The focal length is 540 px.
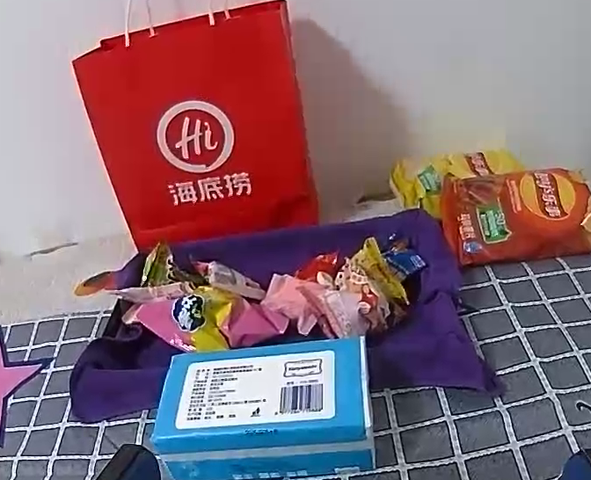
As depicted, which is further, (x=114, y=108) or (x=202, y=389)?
(x=114, y=108)

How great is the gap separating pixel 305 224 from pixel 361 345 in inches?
10.16

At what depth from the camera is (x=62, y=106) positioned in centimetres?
66.3

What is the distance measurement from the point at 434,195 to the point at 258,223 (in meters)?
0.205

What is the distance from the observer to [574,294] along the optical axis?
0.478m

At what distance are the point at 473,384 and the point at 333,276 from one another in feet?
0.608

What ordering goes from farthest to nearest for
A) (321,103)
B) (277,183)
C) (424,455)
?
(321,103), (277,183), (424,455)

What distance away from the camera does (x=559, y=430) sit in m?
0.349

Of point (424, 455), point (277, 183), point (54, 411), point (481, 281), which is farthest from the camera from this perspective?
point (277, 183)

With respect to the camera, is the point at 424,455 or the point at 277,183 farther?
the point at 277,183

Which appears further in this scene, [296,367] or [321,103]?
[321,103]

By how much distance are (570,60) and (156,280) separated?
597 mm

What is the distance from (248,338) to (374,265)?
0.132 m

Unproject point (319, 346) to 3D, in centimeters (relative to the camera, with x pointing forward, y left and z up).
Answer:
(39.9, -1.8, -7.9)

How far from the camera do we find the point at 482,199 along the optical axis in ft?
1.790

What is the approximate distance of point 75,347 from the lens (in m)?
0.542

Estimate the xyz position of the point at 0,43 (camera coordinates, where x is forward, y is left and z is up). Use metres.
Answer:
(0.611, 0.396, 0.268)

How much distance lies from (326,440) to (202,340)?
0.161 m

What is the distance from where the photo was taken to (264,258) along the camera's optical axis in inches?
23.61

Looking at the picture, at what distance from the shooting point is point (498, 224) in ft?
1.745

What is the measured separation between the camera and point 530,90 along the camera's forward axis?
0.670 m

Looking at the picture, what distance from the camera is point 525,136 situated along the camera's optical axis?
704mm

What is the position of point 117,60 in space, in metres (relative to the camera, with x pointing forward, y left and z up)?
(0.524, 0.188, 0.189)
